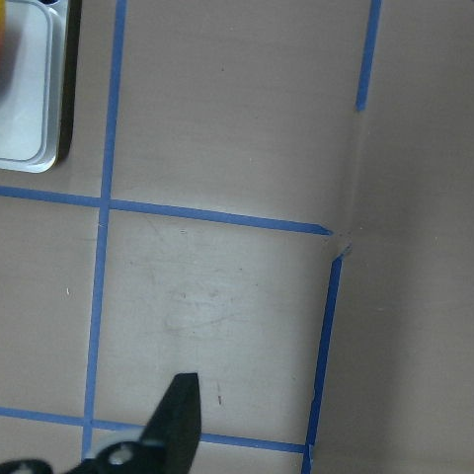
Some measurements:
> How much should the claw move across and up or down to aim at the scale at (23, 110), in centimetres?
The move is 26.9 cm to the left and 9.7 cm up.
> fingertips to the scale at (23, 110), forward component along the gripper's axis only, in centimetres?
The scale at (23, 110) is 28.2 cm ahead.
